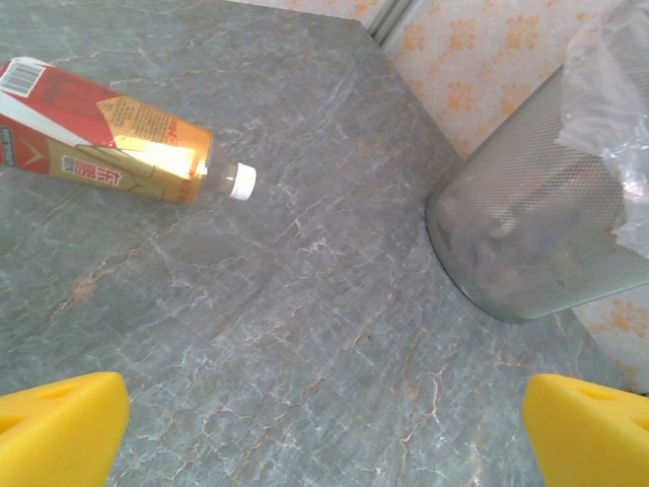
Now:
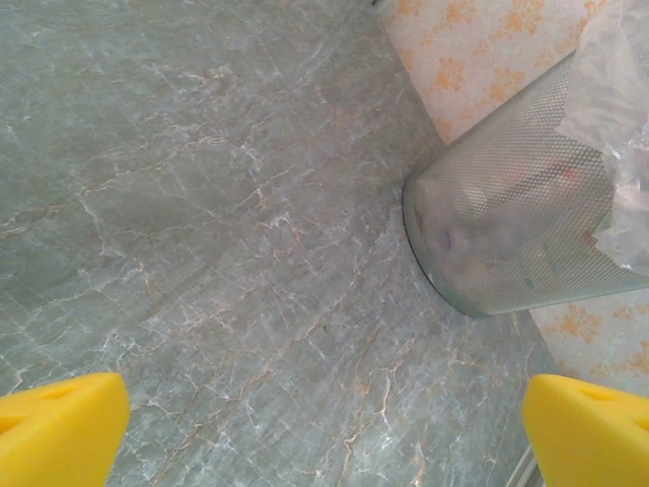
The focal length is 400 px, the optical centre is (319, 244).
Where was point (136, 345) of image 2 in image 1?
[208, 360]
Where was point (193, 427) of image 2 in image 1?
[262, 429]
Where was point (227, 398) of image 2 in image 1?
[289, 403]
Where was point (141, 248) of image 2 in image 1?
[204, 278]
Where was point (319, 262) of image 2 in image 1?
[358, 278]
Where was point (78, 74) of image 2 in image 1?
hidden
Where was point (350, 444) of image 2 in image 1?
[405, 444]
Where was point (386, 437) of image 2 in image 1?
[440, 437]
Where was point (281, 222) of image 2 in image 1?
[319, 246]
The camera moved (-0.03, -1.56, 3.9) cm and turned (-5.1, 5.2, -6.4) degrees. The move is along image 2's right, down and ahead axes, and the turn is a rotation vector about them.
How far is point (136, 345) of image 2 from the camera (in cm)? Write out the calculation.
In image 1: (208, 360)
Lens distortion: small
Without the rotation = (208, 360) rotated by (5.1, -5.2, 6.4) degrees = (160, 310)
Parallax in y = 310 - 345 = -35 px
Pixels from centre = 310 - 244 = 66 px
Depth = (focal length × move down - pixels from centre × move ahead) / parallax = (400 × (-1.56) - 66 × 3.9) / (-35) = (-624 - 257.4) / (-35) = -881.4 / (-35) = 25.2 cm
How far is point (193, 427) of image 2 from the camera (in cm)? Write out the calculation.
In image 1: (262, 429)
Lens distortion: small
Without the rotation = (262, 429) rotated by (5.1, -5.2, 6.4) degrees = (209, 381)
Parallax in y = 381 - 427 = -46 px
Pixels from centre = 381 - 244 = 137 px
Depth = (focal length × move down - pixels from centre × move ahead) / parallax = (400 × (-1.56) - 137 × 3.9) / (-46) = (-624 - 534.3) / (-46) = -1158.3 / (-46) = 25.2 cm
